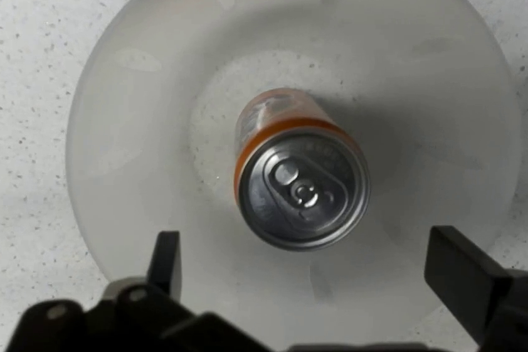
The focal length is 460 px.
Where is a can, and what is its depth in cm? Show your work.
Pixel: (301, 177)
Endpoints: (235, 169), (367, 169)
Size in the image = 367 - 235 = 132 px
True size ≈ 5.0 cm
Depth = focal length × true size / size in the image = 460 × 5.0 / 132 = 17.4 cm
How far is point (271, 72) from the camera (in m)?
0.273
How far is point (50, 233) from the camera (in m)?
0.319
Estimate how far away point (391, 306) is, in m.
0.291
